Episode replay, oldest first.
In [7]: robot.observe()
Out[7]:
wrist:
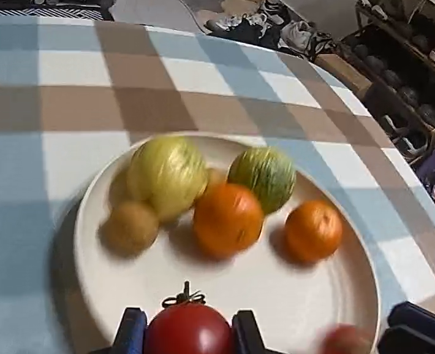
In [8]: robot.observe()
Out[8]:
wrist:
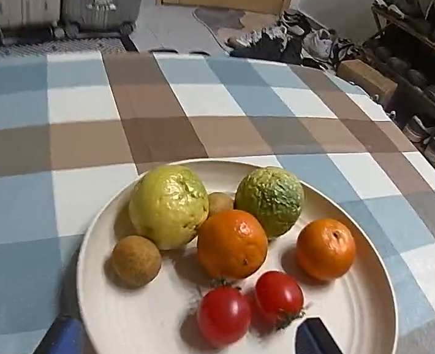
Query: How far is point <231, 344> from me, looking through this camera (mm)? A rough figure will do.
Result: 183 millimeters
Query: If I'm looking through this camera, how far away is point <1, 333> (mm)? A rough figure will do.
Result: 167 millimeters
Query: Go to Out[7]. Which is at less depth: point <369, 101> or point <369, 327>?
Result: point <369, 327>
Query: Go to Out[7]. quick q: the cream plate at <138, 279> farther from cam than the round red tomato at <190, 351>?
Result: yes
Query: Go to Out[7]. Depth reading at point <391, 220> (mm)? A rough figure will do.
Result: 347 millimeters
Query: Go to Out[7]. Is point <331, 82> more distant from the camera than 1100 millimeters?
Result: no
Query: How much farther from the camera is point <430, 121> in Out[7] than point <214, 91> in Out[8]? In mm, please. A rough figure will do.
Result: 941 millimeters
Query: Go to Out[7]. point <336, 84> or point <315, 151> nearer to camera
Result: point <315, 151>
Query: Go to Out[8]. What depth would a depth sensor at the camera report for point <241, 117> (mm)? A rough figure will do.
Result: 384 millimeters
